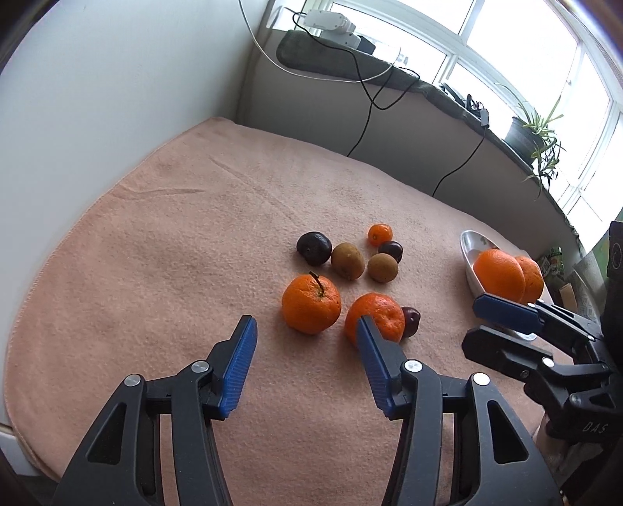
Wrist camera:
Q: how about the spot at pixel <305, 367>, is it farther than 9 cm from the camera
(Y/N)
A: Y.
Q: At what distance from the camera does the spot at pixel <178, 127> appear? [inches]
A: The camera is 9.7 in from the spot at pixel <178, 127>.
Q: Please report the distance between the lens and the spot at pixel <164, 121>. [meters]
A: I'd estimate 0.208 m.
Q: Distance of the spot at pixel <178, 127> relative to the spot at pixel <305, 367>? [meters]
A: That's roughly 0.311 m.
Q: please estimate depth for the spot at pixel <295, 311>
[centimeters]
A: 13.7 cm or so.
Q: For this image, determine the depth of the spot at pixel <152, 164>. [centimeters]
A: Around 20.4 cm.
